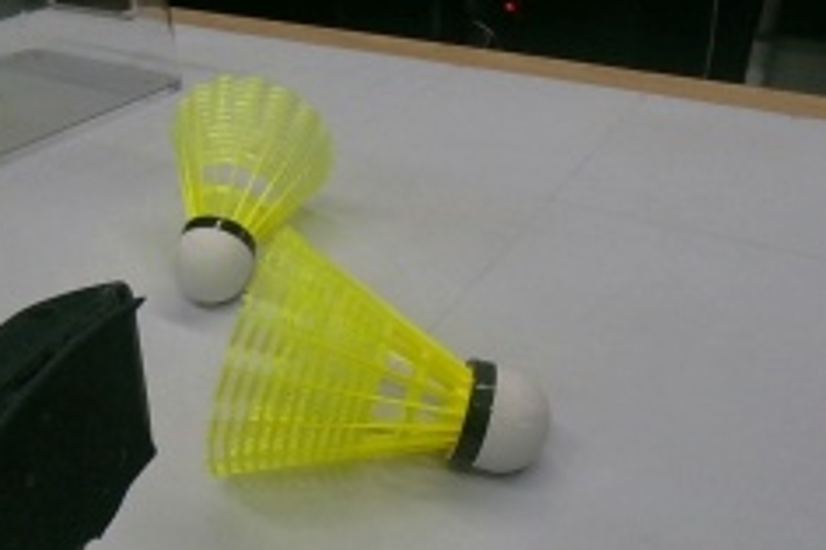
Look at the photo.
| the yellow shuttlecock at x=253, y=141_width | 5.1 centimetres |
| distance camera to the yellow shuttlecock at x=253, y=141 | 27.6 centimetres |
